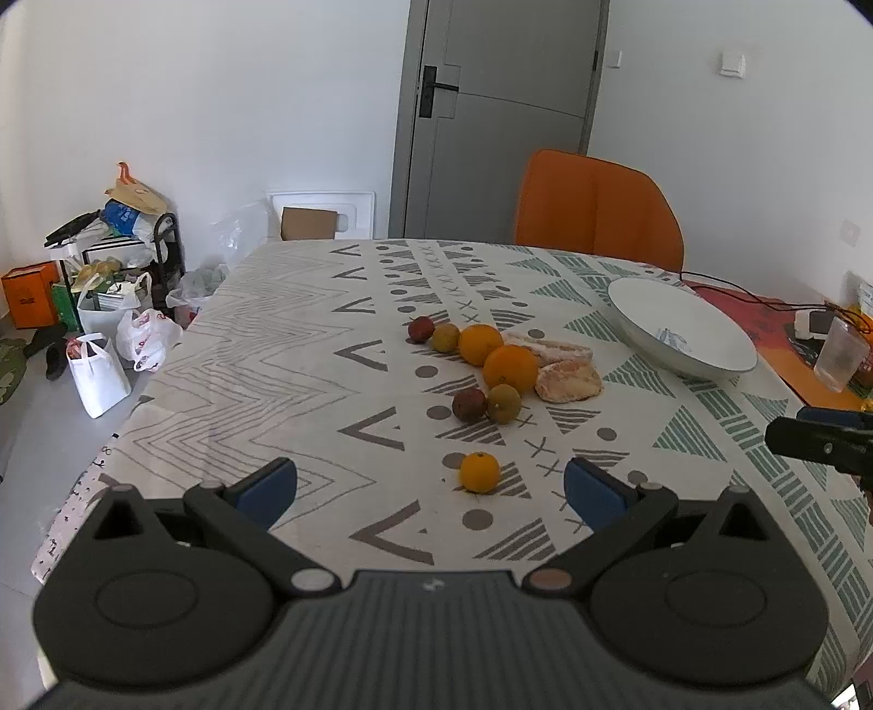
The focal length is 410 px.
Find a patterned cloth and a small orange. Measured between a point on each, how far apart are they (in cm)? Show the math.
Patterned cloth: at (298, 361), depth ≈ 32.6 cm
Small orange: at (480, 338), depth ≈ 33.9 cm
Offset in the image plane ≈ 15.2 cm
Depth offset = 33.9 - 32.6 = 1.3 cm
Total distance = √(offset in the image plane² + depth offset²) = √(15.2² + 1.3²) = 15.3 cm
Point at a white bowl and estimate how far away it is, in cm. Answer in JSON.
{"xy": [680, 329], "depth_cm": 45.4}
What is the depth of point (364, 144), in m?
1.52
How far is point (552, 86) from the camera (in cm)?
144.3
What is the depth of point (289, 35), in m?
1.16
